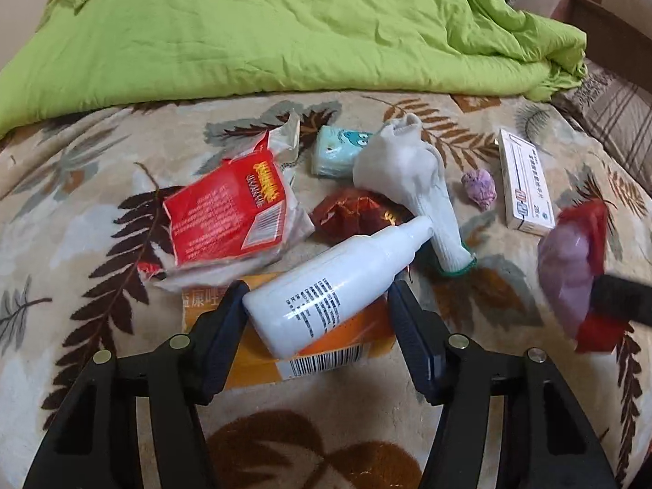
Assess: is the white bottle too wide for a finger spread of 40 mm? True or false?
False.
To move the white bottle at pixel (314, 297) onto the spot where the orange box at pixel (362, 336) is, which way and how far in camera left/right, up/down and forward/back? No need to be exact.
Right: 20 mm, down: 23 mm, forward: 14 mm.
